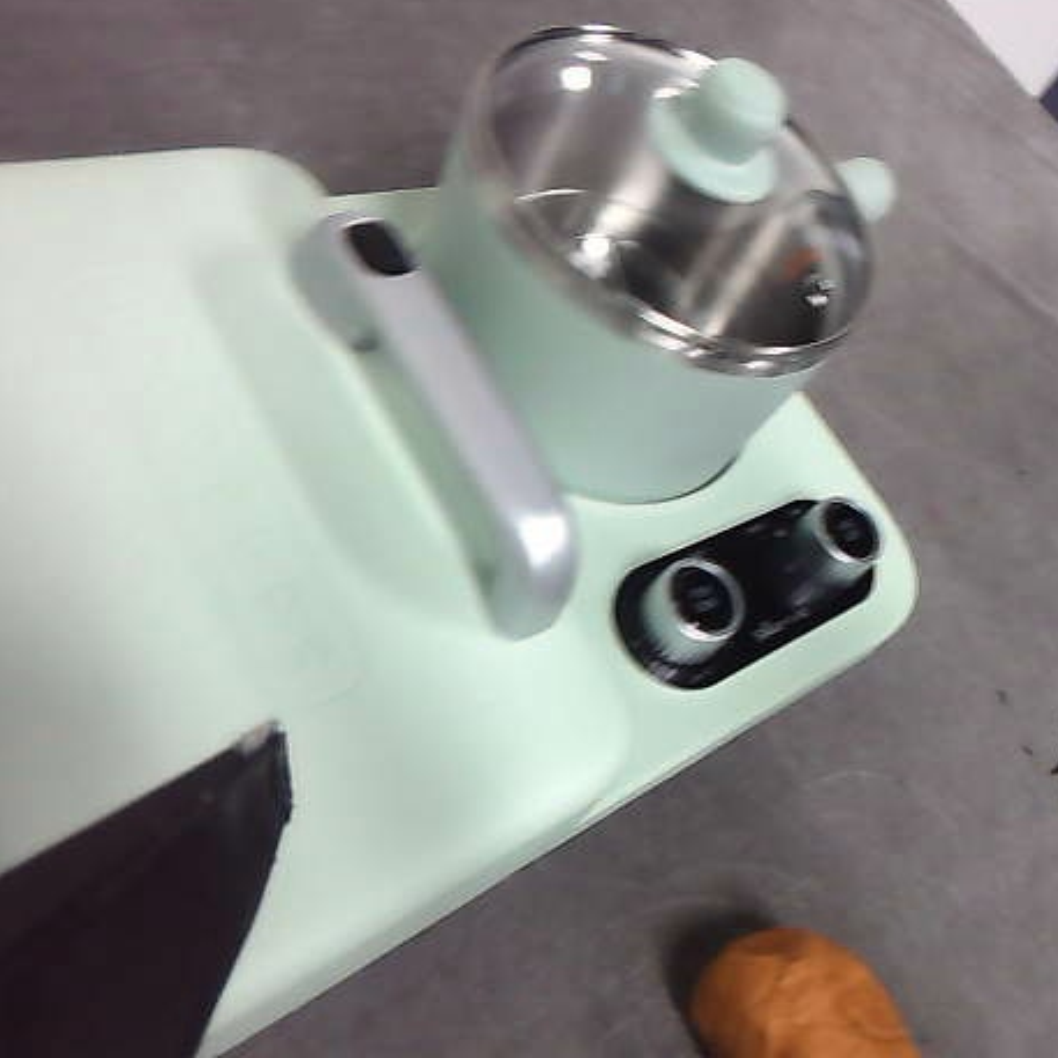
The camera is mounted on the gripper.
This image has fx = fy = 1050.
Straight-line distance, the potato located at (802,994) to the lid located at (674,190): 0.27 m.
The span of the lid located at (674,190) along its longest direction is 0.15 m.
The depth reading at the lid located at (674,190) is 0.36 m.
